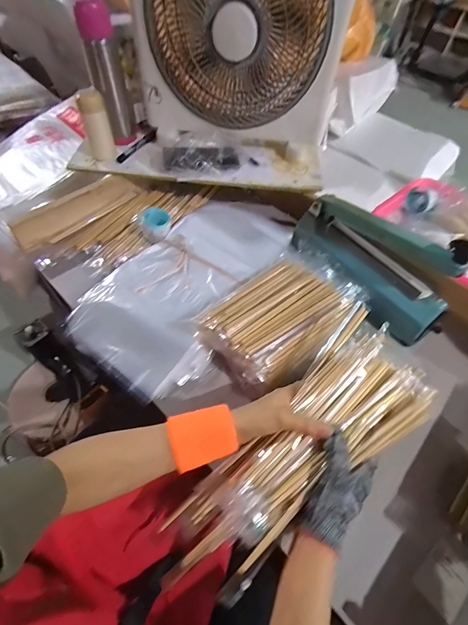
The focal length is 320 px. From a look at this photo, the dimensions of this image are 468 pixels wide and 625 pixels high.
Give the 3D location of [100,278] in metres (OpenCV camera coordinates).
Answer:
(-0.248, -0.062, 0.588)

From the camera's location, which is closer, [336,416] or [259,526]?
[259,526]

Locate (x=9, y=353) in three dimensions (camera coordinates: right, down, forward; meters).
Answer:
(-0.729, 0.132, 1.031)

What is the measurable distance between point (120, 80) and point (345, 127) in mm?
916

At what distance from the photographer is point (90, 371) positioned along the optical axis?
851mm

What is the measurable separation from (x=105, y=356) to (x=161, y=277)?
165mm

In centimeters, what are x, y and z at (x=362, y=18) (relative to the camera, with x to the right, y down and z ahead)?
(47.1, -107.4, 116.2)

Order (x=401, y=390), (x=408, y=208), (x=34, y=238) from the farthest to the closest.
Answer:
1. (x=408, y=208)
2. (x=34, y=238)
3. (x=401, y=390)

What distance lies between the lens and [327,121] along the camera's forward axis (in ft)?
3.992

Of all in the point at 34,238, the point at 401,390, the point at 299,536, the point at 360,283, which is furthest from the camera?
the point at 34,238

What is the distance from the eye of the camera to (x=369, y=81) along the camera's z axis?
1.241 m

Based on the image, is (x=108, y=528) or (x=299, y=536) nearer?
(x=299, y=536)

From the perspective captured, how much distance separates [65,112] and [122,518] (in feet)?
3.909

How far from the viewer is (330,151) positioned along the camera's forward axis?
3.976 feet

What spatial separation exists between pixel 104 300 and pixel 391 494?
515mm

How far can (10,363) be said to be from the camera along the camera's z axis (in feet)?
3.432

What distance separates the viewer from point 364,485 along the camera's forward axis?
349mm

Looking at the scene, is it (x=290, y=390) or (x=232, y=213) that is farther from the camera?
(x=232, y=213)

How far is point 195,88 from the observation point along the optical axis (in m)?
0.660

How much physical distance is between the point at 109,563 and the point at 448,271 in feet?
1.974

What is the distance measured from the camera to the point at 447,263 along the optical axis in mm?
456

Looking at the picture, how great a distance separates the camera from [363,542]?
39.5 centimetres

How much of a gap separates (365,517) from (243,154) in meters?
0.690
